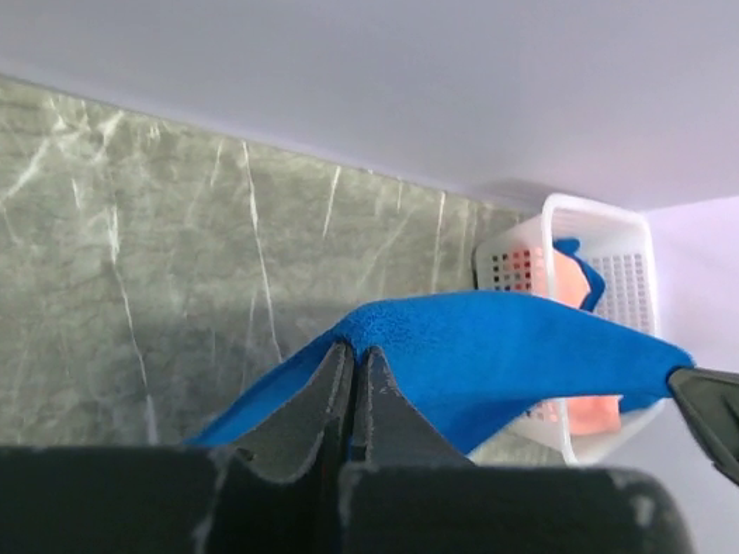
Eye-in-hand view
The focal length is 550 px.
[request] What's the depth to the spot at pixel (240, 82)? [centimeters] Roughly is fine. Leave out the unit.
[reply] 31
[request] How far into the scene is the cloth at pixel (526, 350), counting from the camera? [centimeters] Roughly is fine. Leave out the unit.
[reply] 22
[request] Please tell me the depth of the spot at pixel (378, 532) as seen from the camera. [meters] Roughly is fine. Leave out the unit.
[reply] 0.03
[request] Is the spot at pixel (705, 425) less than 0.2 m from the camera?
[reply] No
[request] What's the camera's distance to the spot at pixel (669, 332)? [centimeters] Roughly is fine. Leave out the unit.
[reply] 74
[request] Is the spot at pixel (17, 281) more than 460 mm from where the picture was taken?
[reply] No
